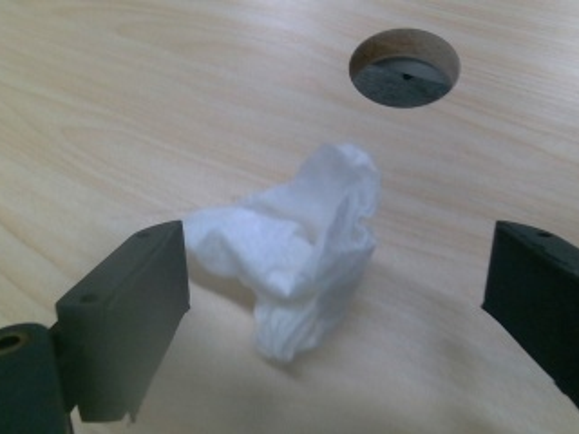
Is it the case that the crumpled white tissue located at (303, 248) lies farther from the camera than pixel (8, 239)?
No.
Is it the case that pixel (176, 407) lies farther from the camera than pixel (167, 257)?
Yes.
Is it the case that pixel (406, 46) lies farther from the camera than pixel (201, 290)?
Yes.
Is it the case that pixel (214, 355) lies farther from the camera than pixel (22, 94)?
No.
